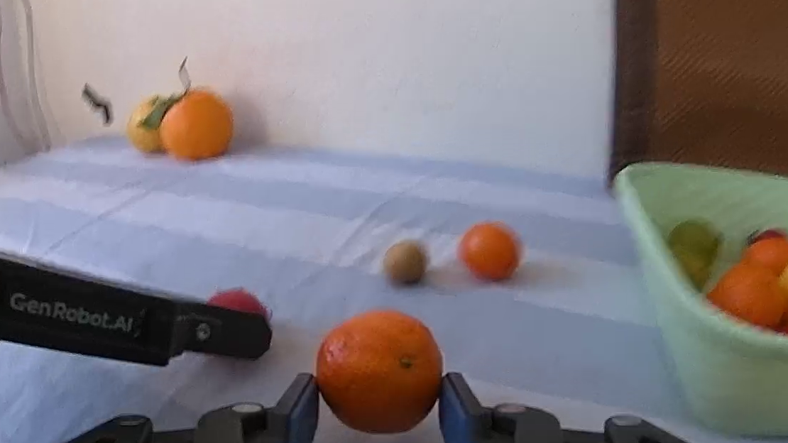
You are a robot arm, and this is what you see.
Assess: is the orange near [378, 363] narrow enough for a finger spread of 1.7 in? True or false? true
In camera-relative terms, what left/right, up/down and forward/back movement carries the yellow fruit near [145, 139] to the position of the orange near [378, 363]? 10.2 in right, 6.2 in down, 16.5 in back
